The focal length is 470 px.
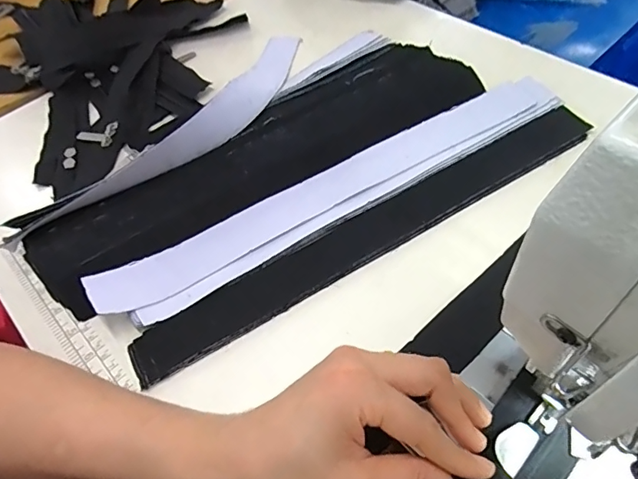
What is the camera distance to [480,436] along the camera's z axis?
25.2 centimetres

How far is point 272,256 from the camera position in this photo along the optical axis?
35.0 cm

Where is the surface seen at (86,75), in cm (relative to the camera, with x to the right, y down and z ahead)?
(-24.7, -17.4, 49.8)

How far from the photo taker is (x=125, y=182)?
37.2 cm

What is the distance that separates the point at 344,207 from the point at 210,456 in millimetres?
206

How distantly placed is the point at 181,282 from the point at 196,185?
0.084 metres

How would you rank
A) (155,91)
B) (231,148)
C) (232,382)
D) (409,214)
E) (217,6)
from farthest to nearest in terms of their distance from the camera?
(217,6) → (155,91) → (231,148) → (409,214) → (232,382)

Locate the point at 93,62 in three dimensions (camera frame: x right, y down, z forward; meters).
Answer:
(-0.238, -0.186, 0.497)

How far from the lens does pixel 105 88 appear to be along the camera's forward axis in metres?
0.495

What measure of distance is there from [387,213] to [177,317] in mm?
174

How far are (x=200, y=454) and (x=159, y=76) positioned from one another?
389mm

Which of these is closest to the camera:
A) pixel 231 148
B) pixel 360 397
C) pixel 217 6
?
pixel 360 397

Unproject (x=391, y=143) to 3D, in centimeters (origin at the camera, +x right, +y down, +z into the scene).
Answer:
(6.3, -8.3, 40.6)

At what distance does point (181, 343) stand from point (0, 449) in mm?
110

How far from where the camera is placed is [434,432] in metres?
0.229

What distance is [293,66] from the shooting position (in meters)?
0.505

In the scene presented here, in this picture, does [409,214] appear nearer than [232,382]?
No

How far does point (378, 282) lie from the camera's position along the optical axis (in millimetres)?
346

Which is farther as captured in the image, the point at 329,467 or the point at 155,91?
the point at 155,91

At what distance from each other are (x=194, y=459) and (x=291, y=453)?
0.174ft

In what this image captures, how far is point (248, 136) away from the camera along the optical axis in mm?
404

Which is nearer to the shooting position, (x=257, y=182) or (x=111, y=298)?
(x=111, y=298)

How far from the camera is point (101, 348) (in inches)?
12.87
